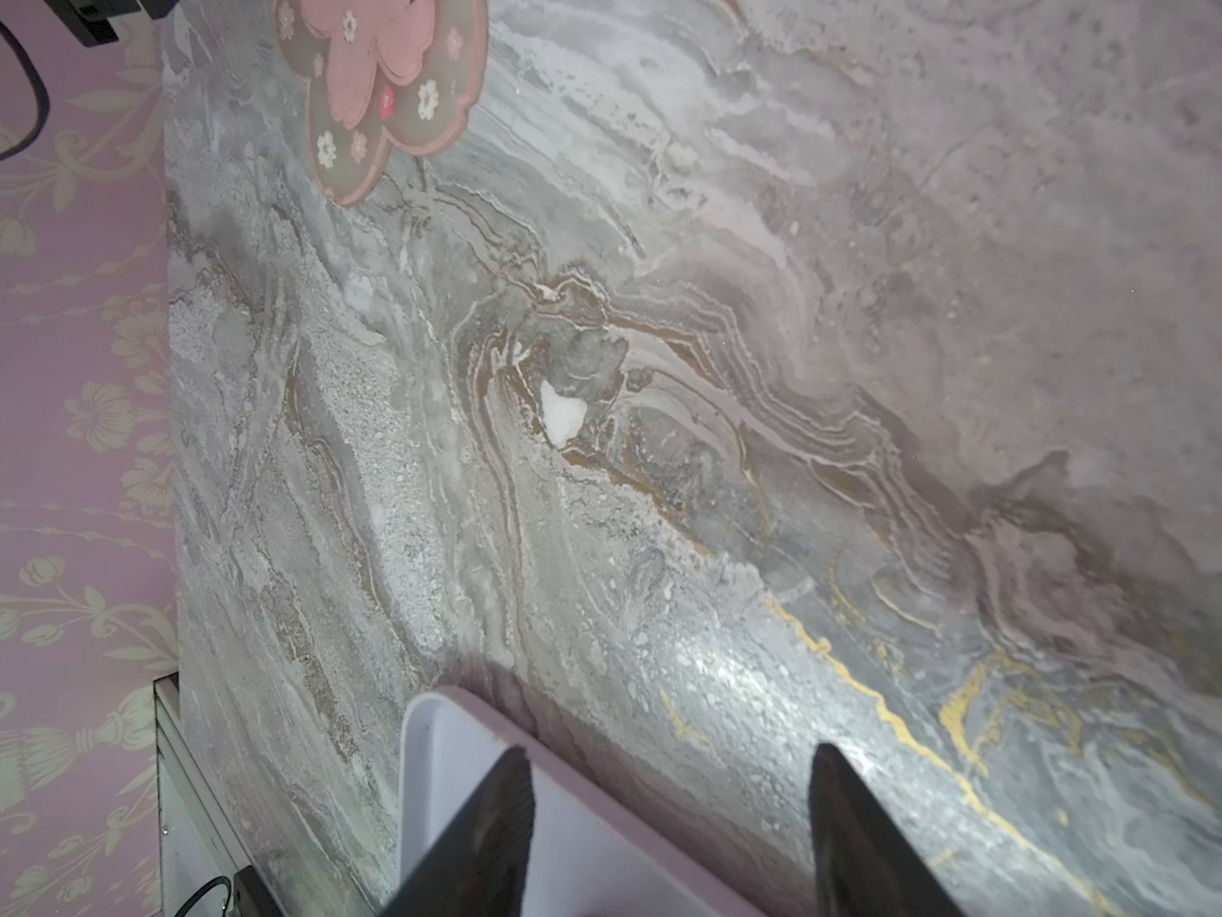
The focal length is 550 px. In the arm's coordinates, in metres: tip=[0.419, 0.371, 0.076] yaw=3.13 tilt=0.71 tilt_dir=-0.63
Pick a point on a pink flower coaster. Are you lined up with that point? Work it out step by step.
Pink flower coaster: at (384, 55)
Spot straight below the gripper: (786, 658)
Offset right in the picture ≈ -0.164 m
Offset up in the picture ≈ 0.189 m
Picture right, in the arm's axes = (cos(yaw), sin(yaw)) = (cos(3.13), sin(3.13)) = (-1.000, 0.012)
Picture up, in the arm's axes = (-sin(yaw), cos(yaw)) = (-0.012, -1.000)
Move = offset right × picture right + offset up × picture up = -0.164 × (-1.000, 0.012) + 0.189 × (-0.012, -1.000) = (0.162, -0.191) m
Goal = tip + move = (0.419, 0.371) + (0.162, -0.191) = (0.581, 0.180) m
Distance to move = √(0.162² + (-0.191)²) = 0.250 m
Lined up (within 0.02 m)? 0.250 ≥ 0.02, so no
